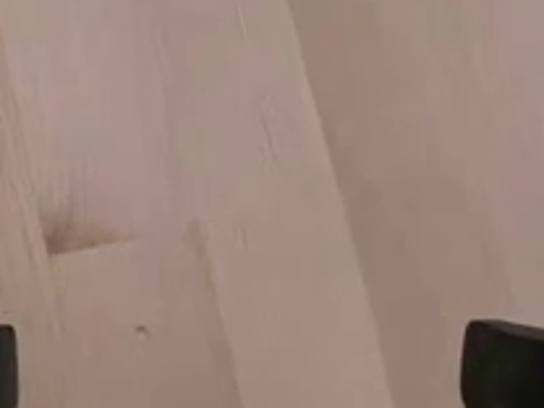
**Question:** What is the distance between the point at (x=299, y=351) and the point at (x=286, y=307), measured point to point? [centimeters]
**Answer:** 1.4 centimeters

**Question:** How far does the point at (x=40, y=354) lie from the point of view of this shot? [centimeters]
**Answer:** 25.1 centimeters

**Question:** Estimate the distance between the camera and the point at (x=286, y=307). [centimeters]
**Answer:** 26.8 centimeters

**Question:** What's the distance between the point at (x=121, y=226) and the point at (x=317, y=215)? [centimeters]
**Answer:** 6.3 centimeters

**Question:** how far away is the point at (x=299, y=351) from the camera in this shot
[centimeters]
**Answer:** 26.7 centimeters

**Question:** From this vantage point, how far off is the point at (x=98, y=155)? [centimeters]
**Answer:** 26.4 centimeters

